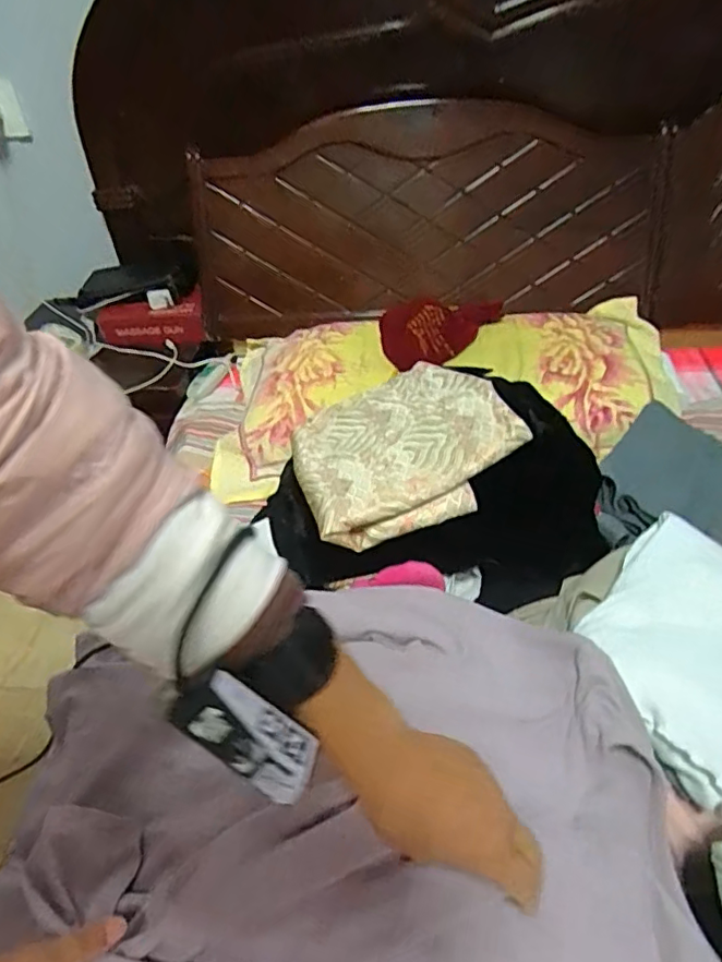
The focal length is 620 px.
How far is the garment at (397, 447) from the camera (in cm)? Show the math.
Edge pixels: (314, 520), (523, 419)
Physical span ≈ 26.4 cm
Span in the image = sqrt((523 - 314)^2 + (520 - 419)^2) = 232 px
Distance = focal length * physical span / span in the image = 620 * 26.4 / 232 = 70.6 cm
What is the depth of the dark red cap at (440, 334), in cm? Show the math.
Edge pixels: (379, 334), (503, 314)
Physical span ≈ 19.2 cm
Span in the image = sqrt((503 - 379)^2 + (334 - 314)^2) = 126 px
Distance = focal length * physical span / span in the image = 620 * 19.2 / 126 = 94.5 cm
